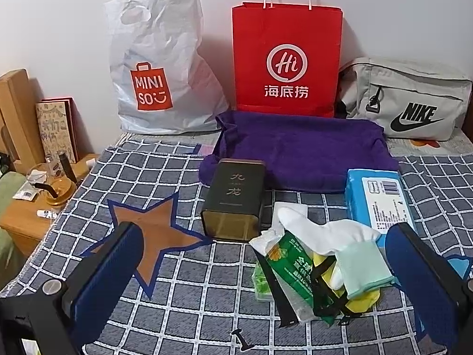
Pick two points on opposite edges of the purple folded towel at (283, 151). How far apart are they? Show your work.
Physical span: about 35.8 cm
Edges: (214, 147), (396, 160)
Span in pixels = sqrt((396 - 214)^2 + (160 - 147)^2) = 182 px
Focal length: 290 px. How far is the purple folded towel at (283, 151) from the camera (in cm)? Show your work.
Depth = focal length * physical span / span in pixels = 290 * 35.8 / 182 = 57.0 cm
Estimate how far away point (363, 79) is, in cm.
63.1
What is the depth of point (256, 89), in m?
0.641
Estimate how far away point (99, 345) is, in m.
0.237
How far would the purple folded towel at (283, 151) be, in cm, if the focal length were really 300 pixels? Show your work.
Depth = focal length * physical span / span in pixels = 300 * 35.8 / 182 = 59.0 cm
